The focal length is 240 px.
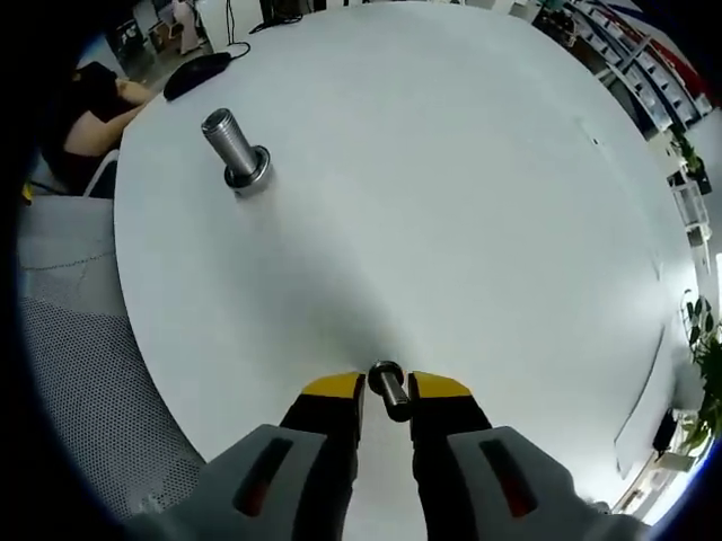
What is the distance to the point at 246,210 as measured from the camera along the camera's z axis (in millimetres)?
152

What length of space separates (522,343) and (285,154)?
238 mm

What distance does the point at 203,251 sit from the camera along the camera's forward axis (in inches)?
5.68

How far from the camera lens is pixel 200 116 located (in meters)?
0.167

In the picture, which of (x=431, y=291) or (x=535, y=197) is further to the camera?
(x=535, y=197)

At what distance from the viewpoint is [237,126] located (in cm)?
9.9

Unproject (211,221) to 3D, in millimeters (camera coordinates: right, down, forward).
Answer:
(-123, -36, 149)

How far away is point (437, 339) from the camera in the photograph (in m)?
0.148

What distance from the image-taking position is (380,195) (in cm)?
16.2

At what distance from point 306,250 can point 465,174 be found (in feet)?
0.451

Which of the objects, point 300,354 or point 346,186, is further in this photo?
point 346,186

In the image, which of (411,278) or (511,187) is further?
(511,187)

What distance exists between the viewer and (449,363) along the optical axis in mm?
145

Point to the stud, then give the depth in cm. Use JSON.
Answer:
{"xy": [234, 149], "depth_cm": 10.7}

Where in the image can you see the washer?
[387,389]

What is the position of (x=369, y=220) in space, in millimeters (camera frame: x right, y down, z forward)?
(-2, -33, 158)

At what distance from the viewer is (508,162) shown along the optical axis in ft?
0.591

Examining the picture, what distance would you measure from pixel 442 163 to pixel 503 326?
0.442 feet

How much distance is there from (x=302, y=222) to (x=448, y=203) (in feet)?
0.347
